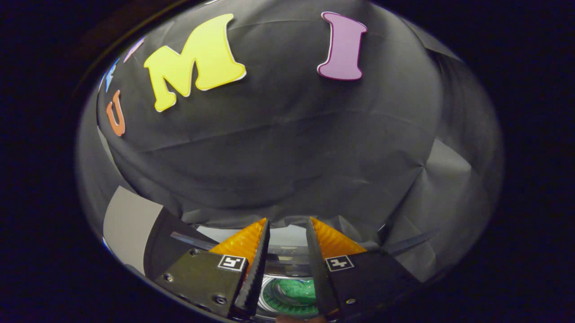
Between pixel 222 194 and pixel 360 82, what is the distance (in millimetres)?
820

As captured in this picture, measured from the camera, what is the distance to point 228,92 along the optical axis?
32.1cm

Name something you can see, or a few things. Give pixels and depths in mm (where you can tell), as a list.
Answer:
- black cloth booth wall [288,147]: 485 mm
- crumpled green cloth garment [299,289]

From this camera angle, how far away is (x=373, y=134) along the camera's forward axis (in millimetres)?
404

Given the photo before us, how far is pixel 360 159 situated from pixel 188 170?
742mm

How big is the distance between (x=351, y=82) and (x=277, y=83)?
0.202 metres

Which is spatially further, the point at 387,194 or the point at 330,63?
the point at 387,194

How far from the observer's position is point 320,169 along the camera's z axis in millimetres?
566

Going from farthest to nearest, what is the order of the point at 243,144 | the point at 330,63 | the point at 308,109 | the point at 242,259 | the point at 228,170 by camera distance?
the point at 228,170 > the point at 243,144 > the point at 308,109 > the point at 330,63 > the point at 242,259

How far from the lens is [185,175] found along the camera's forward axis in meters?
0.582

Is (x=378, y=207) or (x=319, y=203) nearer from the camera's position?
(x=378, y=207)

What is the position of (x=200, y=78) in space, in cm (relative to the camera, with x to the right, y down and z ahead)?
(-24.7, -26.4, 25.9)

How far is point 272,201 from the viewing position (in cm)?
74.2

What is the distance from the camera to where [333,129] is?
1.412 feet

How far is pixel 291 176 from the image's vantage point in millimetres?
599

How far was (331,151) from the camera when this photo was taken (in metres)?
0.497

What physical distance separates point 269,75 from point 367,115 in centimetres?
30.9

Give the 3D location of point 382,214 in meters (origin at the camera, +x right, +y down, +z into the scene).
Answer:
(0.449, 0.287, 0.564)
